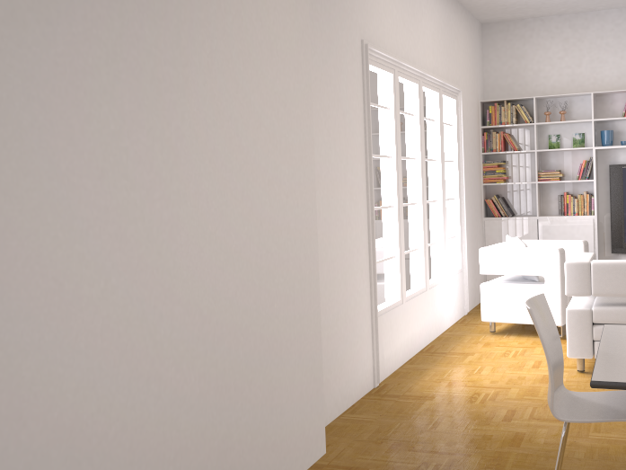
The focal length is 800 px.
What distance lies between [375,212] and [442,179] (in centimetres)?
209

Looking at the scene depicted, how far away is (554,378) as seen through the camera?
368 centimetres

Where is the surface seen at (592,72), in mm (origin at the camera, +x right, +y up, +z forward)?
(3430, 1996, 9713)

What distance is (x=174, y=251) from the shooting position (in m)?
3.05

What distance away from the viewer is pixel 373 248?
580 cm

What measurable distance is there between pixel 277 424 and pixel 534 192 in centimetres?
695

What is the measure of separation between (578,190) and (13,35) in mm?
8577

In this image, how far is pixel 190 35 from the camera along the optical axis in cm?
317

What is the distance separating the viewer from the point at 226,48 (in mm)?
3448

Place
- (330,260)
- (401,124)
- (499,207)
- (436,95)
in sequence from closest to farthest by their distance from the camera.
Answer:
(330,260) → (401,124) → (436,95) → (499,207)

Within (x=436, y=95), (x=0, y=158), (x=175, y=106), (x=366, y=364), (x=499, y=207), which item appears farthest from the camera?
(x=499, y=207)

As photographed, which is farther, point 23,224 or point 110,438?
point 110,438

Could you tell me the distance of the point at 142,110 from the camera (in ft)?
9.37

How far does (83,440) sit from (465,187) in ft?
23.1

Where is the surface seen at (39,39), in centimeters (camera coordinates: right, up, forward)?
(-82, 59, 237)

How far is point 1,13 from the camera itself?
223 cm

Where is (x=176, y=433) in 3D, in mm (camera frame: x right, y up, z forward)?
(-518, -753, 3048)

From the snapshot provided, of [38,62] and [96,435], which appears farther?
[96,435]

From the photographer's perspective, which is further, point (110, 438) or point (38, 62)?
point (110, 438)

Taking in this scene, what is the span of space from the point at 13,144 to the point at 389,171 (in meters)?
4.45

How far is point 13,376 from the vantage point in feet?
7.42

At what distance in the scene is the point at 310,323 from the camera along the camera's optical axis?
4279 millimetres

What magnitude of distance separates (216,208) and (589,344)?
145 inches
